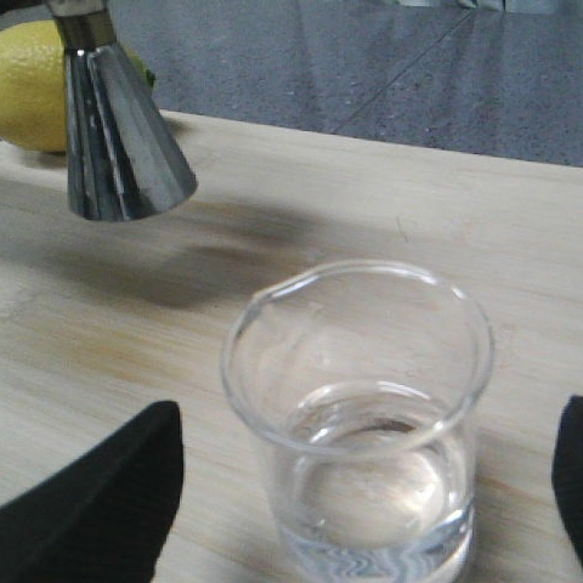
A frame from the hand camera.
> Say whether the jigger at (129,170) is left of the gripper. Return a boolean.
True
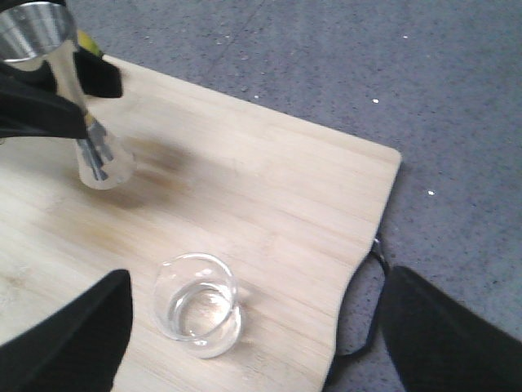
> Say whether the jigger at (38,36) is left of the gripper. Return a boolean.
True
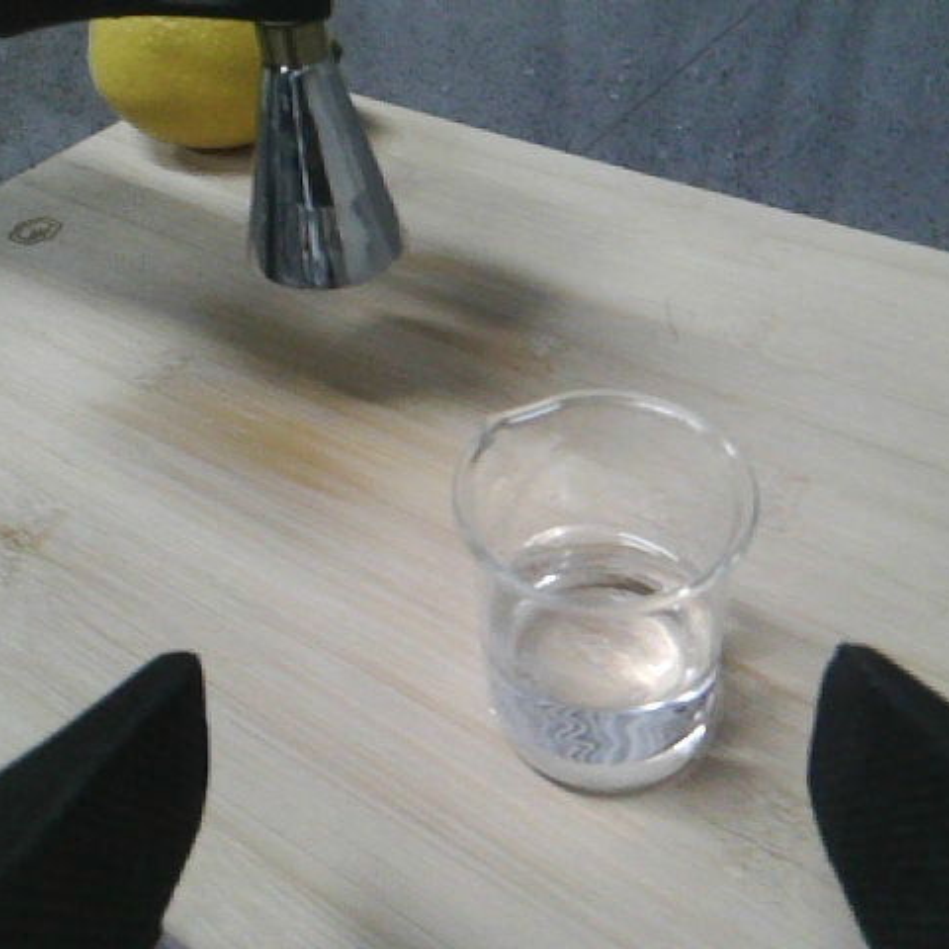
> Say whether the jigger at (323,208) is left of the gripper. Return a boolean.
True
